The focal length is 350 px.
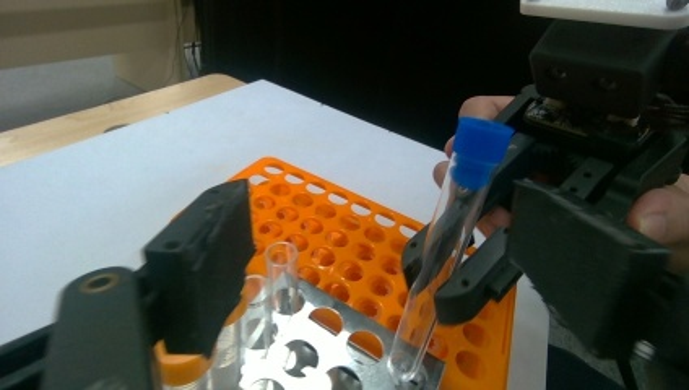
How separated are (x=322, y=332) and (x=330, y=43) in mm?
1215

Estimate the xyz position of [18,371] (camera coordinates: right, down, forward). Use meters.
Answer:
(-0.051, 0.028, 0.055)

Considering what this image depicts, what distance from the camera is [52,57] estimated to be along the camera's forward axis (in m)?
1.37

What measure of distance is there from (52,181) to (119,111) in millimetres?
193

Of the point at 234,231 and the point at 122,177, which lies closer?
the point at 234,231

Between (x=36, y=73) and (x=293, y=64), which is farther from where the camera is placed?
(x=36, y=73)

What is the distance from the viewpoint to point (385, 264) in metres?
0.26

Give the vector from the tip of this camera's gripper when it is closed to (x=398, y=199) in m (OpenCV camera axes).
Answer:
(0.052, 0.002, 0.288)

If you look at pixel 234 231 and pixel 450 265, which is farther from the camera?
pixel 450 265

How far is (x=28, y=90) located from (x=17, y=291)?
2.09 meters

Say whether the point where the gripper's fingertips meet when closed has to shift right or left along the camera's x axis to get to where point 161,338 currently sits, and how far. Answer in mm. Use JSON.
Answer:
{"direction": "left", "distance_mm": 45}

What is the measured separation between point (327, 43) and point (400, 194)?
99.5 centimetres

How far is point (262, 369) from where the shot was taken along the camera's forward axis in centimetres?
15.8

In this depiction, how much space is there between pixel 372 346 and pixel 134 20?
1.85m

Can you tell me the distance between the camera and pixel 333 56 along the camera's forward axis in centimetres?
124.5

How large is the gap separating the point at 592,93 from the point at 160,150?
1.333 feet

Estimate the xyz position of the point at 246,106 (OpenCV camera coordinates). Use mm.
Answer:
(-146, -132, 525)

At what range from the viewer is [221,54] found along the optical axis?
139.3cm

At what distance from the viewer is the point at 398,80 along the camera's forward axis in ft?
3.73

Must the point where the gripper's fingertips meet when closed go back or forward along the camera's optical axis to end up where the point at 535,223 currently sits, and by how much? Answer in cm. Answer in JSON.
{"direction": "back", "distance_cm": 2.7}

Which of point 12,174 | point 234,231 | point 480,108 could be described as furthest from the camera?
point 12,174

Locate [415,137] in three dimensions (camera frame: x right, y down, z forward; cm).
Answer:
(23.6, -19.4, 118.1)

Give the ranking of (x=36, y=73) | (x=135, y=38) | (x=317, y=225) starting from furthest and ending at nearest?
(x=36, y=73) → (x=135, y=38) → (x=317, y=225)

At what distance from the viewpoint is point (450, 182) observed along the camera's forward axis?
0.11 m

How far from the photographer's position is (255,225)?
26.5 centimetres

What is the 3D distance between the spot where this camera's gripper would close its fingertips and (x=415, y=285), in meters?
0.04

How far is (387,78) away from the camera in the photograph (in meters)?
1.16
